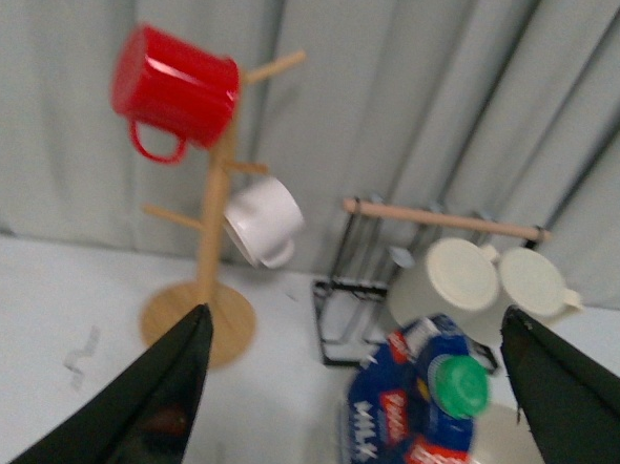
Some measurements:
Is the milk at [421, 408] positioned less than 22 centimetres from the arm's fingertips? Answer: Yep.
